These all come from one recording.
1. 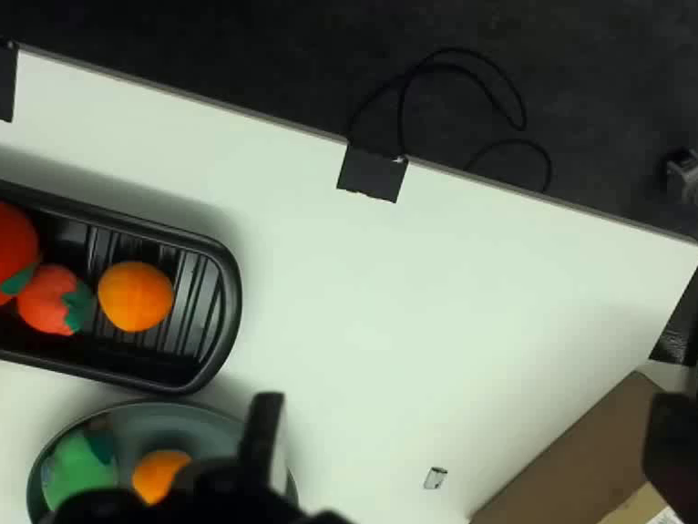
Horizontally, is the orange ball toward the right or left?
left

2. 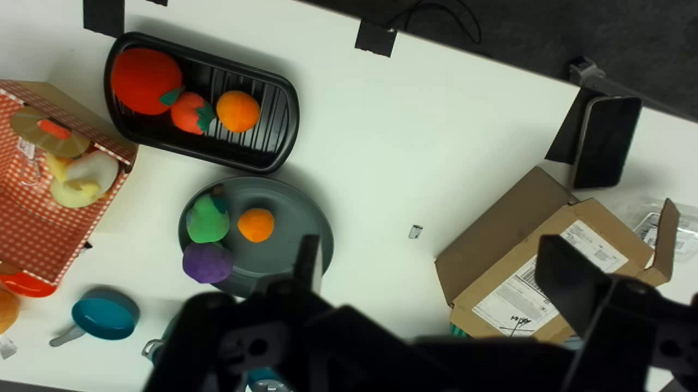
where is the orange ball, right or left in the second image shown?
left

